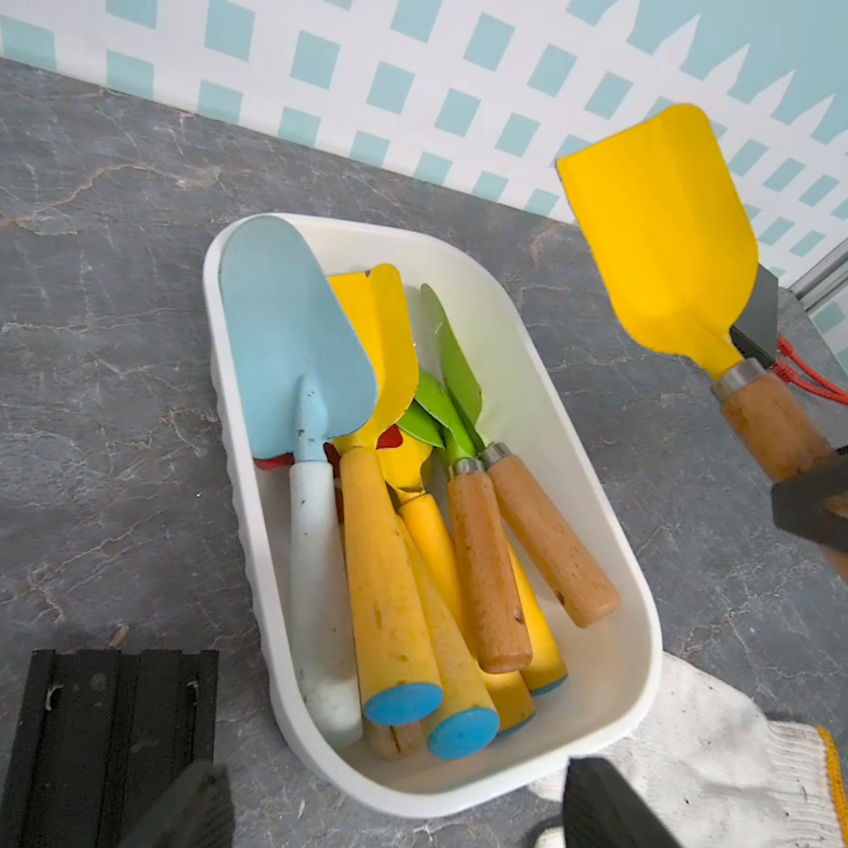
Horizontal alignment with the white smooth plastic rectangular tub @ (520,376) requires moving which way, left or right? Confirmed: right.
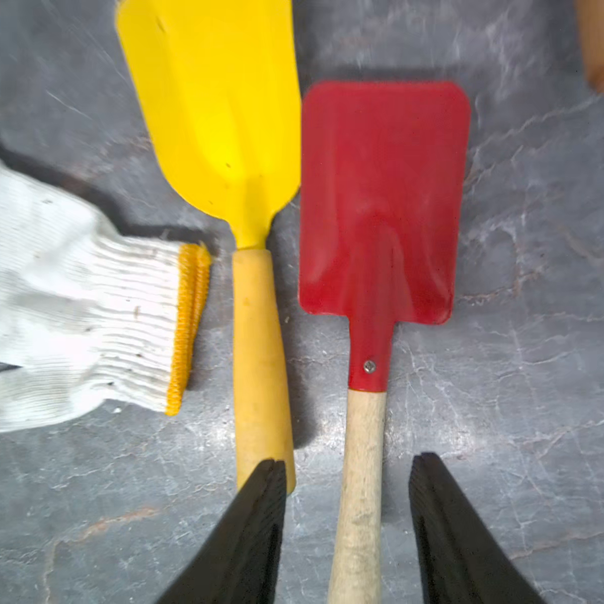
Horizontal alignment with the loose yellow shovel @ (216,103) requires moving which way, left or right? Confirmed: left.
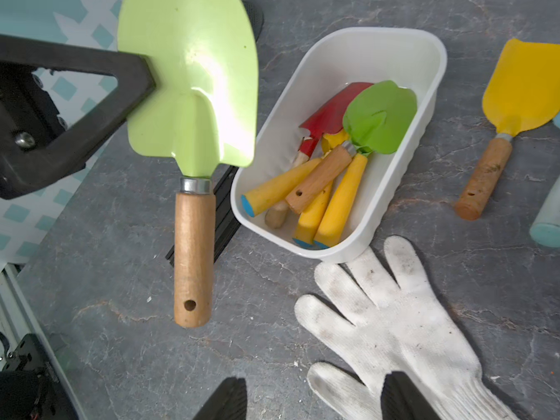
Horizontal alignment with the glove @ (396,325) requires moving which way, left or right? Confirmed: right.
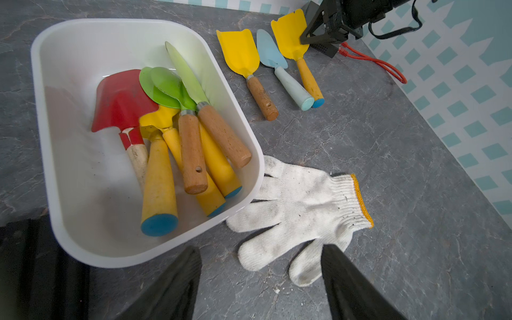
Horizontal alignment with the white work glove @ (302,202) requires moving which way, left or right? Confirmed: right.
